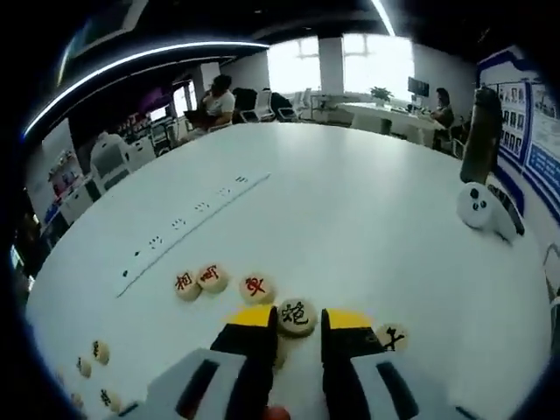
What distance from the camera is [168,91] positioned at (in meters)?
1.63

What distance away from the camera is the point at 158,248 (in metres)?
0.18

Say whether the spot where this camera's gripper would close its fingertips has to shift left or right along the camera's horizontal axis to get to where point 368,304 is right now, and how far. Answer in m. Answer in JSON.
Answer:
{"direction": "right", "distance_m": 0.061}

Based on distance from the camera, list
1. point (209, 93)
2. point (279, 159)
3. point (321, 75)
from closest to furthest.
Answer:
point (279, 159)
point (209, 93)
point (321, 75)

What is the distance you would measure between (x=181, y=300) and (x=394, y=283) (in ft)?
0.61

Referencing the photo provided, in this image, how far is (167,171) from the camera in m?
0.39

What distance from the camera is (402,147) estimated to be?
418 millimetres

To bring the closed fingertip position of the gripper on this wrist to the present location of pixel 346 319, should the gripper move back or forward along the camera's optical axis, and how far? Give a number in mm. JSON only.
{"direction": "back", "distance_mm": 39}

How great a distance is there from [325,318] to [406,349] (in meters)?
0.07

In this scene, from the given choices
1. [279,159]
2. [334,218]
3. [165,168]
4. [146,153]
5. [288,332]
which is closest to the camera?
[288,332]

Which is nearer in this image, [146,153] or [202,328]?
[202,328]

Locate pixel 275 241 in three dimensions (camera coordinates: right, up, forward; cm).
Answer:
(-1.8, -1.7, 18.3)

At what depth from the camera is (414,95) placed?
2.50 meters

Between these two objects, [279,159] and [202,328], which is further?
[279,159]

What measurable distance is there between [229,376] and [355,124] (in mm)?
2200

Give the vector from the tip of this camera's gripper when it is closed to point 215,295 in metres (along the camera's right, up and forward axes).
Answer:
(-0.063, -0.009, 0.014)

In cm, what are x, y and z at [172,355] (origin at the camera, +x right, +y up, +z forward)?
(-9.4, -10.2, 9.3)

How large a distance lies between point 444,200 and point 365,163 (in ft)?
0.54

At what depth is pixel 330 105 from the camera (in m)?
3.77

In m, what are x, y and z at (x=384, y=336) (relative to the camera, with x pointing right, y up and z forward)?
(0.060, -0.073, 0.095)

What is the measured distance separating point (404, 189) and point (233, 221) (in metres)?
0.25

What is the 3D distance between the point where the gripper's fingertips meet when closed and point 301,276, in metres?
0.03

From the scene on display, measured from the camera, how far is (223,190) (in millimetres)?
274

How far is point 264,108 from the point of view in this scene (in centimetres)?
279.8

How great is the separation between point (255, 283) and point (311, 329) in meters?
0.06

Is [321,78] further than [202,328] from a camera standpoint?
Yes

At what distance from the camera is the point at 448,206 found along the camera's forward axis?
209mm
